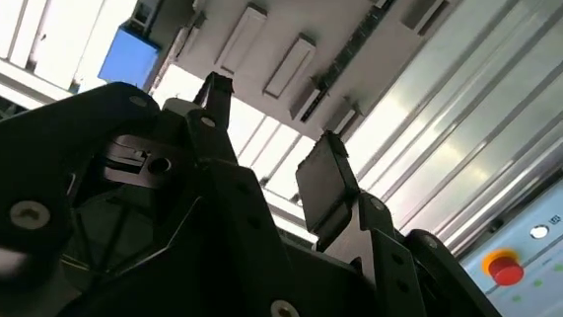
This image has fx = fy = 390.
### Does the red button @ <507, 273> fit in 50 mm of space side to side? Return a boolean.
true

